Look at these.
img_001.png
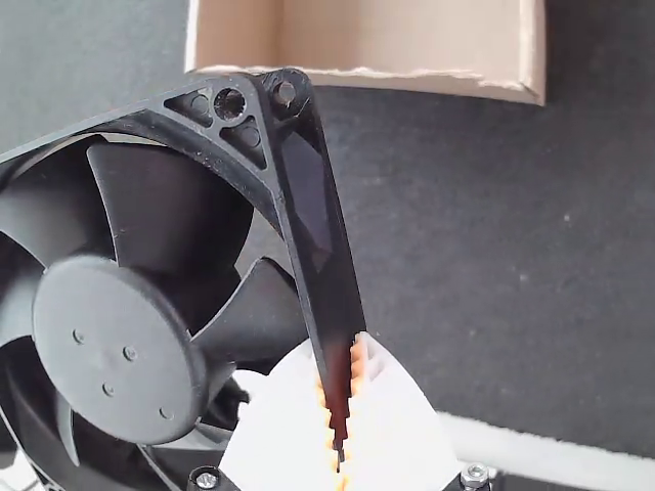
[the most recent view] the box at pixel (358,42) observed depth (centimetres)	32.2
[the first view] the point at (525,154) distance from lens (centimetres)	29.7
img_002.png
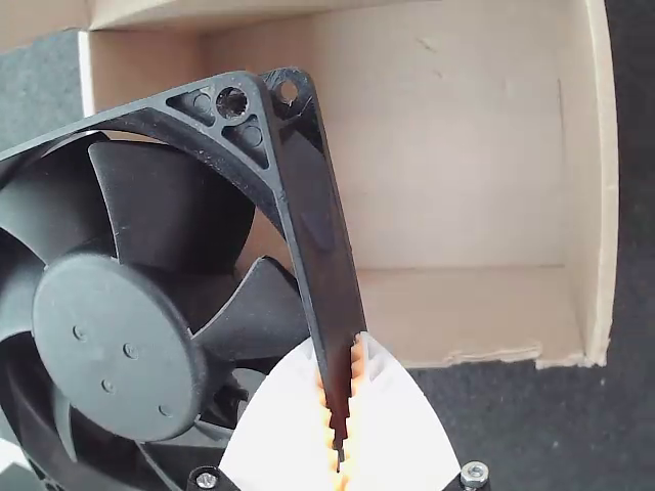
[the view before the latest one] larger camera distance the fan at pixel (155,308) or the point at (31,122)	point at (31,122)
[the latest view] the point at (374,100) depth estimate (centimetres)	24.0
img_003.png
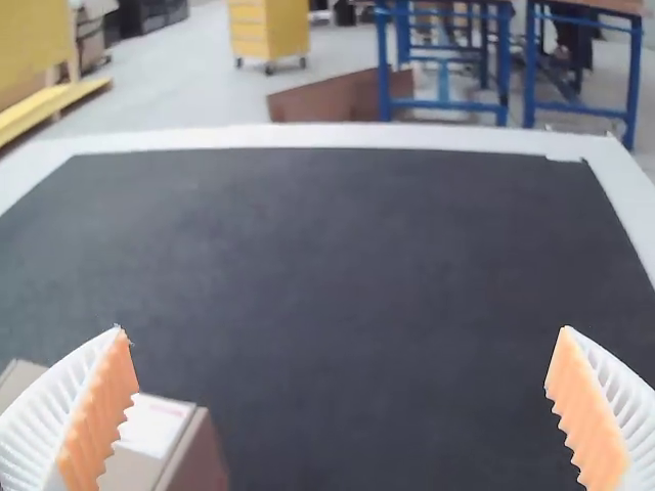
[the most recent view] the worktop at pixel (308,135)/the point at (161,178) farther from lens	worktop at pixel (308,135)
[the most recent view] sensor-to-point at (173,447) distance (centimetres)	30.9
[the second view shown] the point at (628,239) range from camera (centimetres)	22.4
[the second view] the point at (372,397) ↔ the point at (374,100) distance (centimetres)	15.2
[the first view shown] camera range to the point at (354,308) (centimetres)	15.0
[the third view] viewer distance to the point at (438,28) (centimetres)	487.2
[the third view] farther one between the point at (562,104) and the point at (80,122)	point at (80,122)
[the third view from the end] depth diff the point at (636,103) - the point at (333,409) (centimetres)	13.3
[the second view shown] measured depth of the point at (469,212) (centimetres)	24.2
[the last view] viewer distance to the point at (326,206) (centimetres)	76.4
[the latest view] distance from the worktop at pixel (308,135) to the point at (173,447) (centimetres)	79.9
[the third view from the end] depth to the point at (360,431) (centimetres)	11.7
